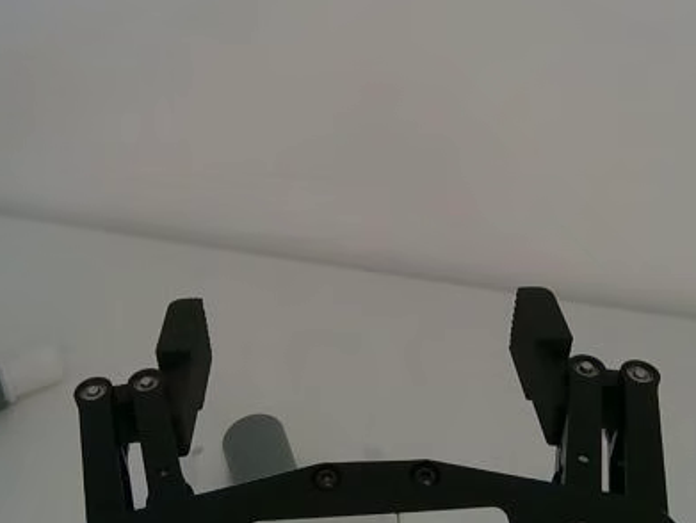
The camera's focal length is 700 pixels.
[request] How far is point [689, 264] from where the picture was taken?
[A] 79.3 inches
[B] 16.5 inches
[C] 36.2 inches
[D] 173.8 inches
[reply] B
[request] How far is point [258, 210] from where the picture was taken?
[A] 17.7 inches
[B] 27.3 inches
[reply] A
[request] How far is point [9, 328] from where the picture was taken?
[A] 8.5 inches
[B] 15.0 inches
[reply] B
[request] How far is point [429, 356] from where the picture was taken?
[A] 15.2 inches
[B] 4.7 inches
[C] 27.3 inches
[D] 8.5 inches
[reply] A
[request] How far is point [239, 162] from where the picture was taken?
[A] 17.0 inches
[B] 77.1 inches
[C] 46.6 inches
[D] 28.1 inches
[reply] A
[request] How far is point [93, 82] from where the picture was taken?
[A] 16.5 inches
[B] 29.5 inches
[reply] A
